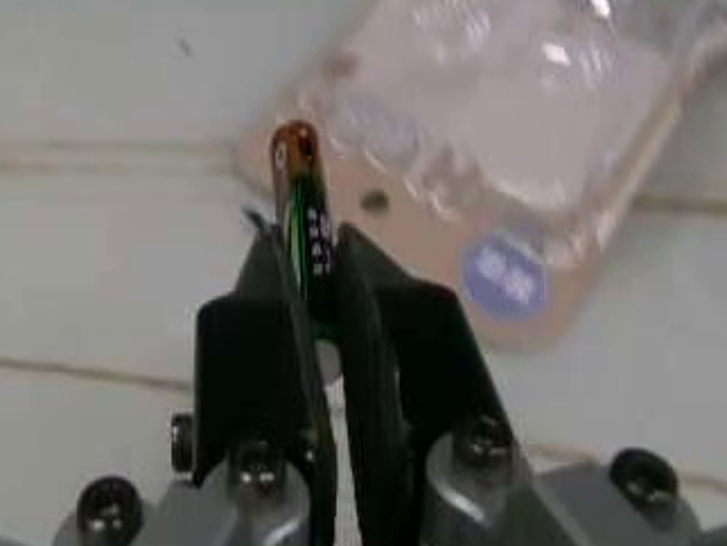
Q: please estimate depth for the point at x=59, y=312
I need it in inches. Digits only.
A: 6.8
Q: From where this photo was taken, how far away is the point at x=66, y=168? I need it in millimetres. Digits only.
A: 210
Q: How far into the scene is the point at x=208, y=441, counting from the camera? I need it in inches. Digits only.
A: 3.5
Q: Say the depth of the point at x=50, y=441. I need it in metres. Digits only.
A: 0.150
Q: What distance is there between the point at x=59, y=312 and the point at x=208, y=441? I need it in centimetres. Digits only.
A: 10.3
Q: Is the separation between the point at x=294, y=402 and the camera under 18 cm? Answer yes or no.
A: yes
